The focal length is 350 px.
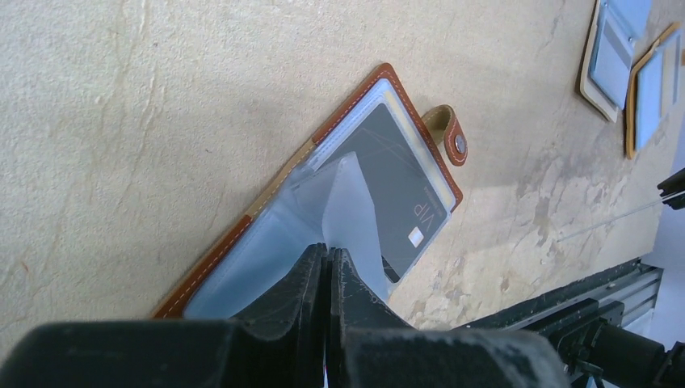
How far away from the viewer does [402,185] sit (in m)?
0.187

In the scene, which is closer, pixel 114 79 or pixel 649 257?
pixel 114 79

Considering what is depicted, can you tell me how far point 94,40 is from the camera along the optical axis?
10.9 centimetres

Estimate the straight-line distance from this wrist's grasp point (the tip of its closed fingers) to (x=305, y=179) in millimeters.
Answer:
36

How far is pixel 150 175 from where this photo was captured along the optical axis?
125mm

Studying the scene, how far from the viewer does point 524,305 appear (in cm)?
32.2

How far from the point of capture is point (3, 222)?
10.4 centimetres

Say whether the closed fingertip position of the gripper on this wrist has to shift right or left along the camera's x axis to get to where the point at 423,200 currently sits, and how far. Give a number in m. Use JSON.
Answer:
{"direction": "right", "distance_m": 0.051}

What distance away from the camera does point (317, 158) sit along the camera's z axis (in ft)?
0.524

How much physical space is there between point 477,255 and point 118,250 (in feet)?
0.740

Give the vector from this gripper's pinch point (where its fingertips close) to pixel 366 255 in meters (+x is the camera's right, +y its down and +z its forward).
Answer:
(0.017, 0.004, 0.022)

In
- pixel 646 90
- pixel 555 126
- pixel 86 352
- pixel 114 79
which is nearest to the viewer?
pixel 86 352

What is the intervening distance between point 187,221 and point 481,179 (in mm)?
192

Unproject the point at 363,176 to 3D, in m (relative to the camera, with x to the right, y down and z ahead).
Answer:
(0.008, -0.010, 0.172)

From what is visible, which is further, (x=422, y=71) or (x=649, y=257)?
(x=649, y=257)

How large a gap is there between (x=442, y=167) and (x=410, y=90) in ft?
0.161

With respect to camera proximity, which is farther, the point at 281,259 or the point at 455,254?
the point at 455,254

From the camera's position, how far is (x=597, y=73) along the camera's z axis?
30.0 cm

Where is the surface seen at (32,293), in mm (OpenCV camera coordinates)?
(-102, 31, 111)

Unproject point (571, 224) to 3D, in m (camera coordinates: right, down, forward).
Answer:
(0.227, 0.028, 0.349)

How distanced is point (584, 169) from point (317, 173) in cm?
31.3

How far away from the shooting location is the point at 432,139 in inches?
7.86

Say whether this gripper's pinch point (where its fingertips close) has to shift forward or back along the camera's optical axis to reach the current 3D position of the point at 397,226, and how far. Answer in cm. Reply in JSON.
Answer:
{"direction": "forward", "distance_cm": 4.1}

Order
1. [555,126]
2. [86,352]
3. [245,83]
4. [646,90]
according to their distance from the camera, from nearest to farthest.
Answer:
[86,352] → [245,83] → [555,126] → [646,90]

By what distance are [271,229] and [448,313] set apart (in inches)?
6.30

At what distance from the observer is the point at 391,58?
179 mm
